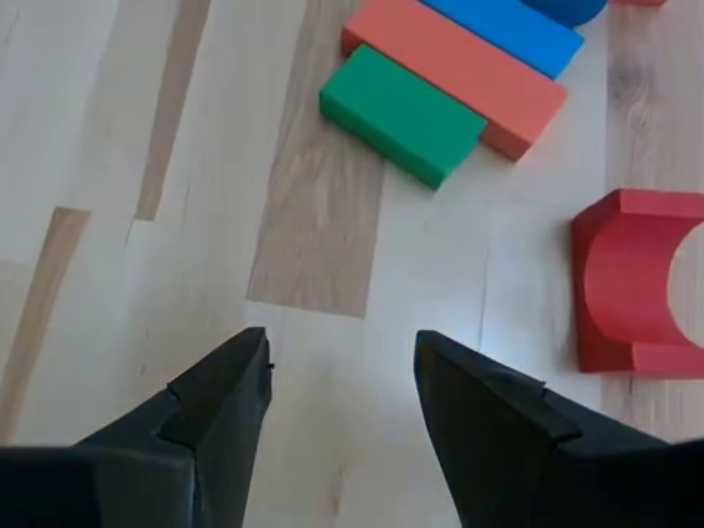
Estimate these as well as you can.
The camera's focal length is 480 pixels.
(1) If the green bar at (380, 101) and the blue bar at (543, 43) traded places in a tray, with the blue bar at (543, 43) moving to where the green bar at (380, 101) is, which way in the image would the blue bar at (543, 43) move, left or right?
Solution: Left
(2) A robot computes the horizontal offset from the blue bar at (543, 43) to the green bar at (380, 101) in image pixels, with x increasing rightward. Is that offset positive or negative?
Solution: Negative
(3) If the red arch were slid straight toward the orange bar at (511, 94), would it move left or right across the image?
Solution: Left
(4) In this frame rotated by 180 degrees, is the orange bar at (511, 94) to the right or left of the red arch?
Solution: Right
